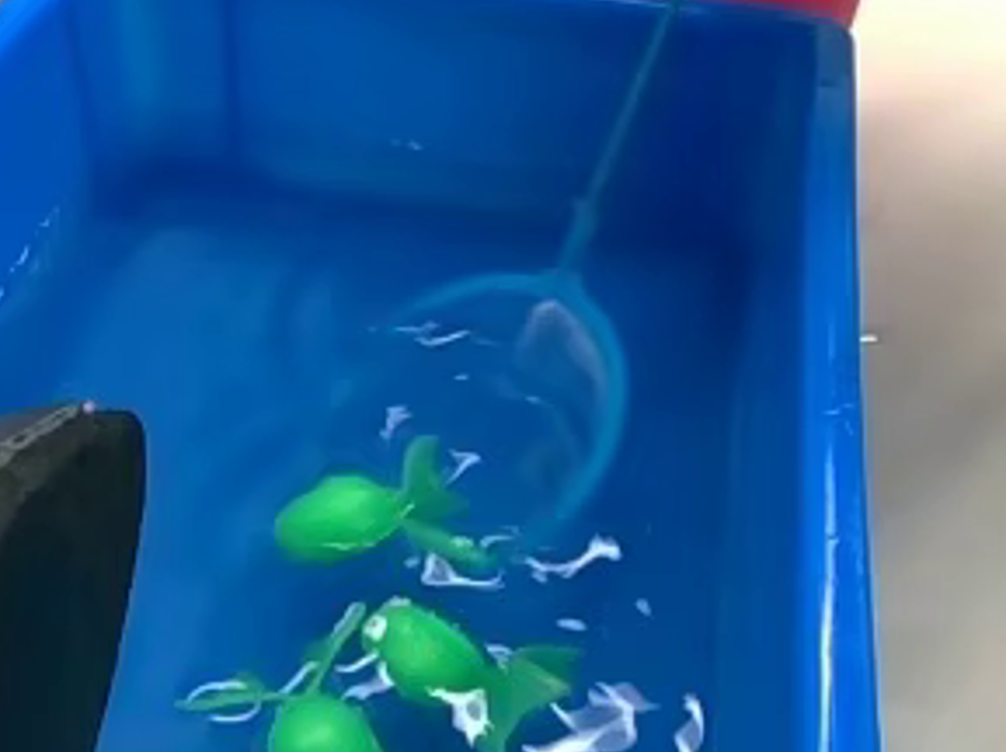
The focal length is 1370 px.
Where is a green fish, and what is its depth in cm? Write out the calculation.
Location: (433, 659)
Endpoints: (375, 657), (542, 706)
Size in pixels = √((542 − 375)² + (706 − 657)²) = 174 px
True size ≈ 3.0 cm
Distance = focal length × true size / size in pixels = 1370 × 3.0 / 174 = 23.6 cm
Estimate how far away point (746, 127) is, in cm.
32.2
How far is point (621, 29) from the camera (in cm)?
31.0
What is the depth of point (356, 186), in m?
0.345
